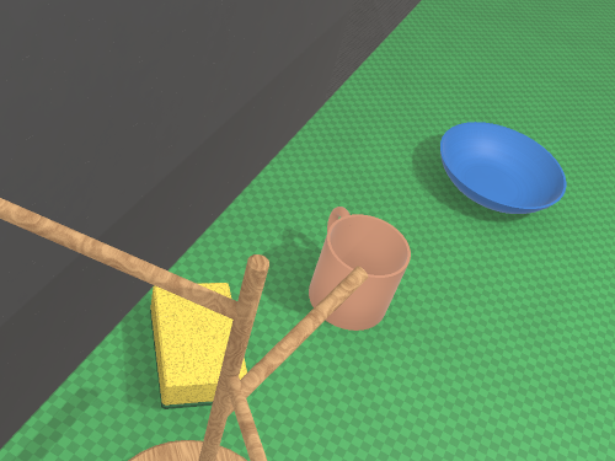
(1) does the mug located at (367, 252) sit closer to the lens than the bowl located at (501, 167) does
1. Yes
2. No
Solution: 1. Yes
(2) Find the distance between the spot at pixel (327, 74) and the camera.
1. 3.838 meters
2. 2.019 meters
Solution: 2. 2.019 meters
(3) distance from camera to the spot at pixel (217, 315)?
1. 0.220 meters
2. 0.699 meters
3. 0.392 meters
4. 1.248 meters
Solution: 2. 0.699 meters
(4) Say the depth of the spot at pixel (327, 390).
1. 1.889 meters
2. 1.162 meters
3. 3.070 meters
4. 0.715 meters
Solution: 4. 0.715 meters
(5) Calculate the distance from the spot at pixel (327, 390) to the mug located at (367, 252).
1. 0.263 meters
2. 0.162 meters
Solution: 2. 0.162 meters
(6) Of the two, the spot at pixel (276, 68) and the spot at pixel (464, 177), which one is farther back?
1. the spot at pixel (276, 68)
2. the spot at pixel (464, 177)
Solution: 1. the spot at pixel (276, 68)
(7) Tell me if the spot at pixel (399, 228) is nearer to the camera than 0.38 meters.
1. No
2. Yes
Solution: 1. No
